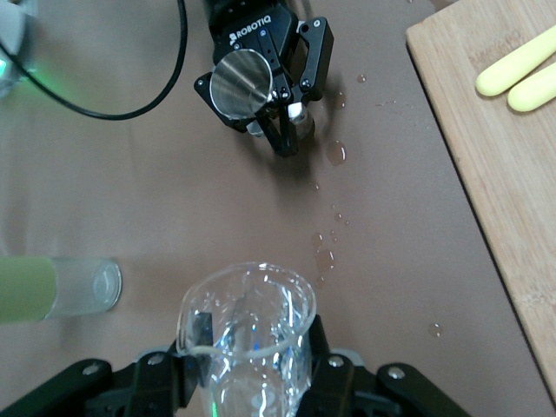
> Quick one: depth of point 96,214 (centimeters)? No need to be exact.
48 cm
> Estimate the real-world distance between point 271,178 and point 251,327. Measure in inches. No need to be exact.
8 in
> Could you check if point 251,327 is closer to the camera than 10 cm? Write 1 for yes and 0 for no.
0
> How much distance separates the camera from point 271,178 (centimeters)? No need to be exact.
35 cm
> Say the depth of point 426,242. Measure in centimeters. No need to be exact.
28 cm
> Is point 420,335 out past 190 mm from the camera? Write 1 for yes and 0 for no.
1
